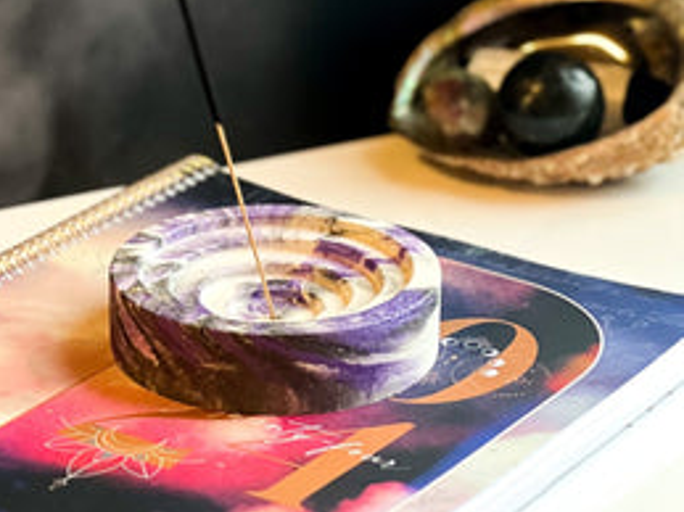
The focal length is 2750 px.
Q: What's your best estimate of how long the incense holder at (312,299) is, in centimeters? A rough figure will do.
A: 10
Q: is the black sphere in dish at (550,101) thinner than 2cm across
Yes or no?
A: No
Q: how far apart the black sphere in dish at (550,101) and the incense holder at (312,299)
Give it in centimeters. A rough figure will do.
A: 18
Q: Would you say the black sphere in dish at (550,101) or the incense holder at (312,299) is farther from the camera?
A: black sphere in dish
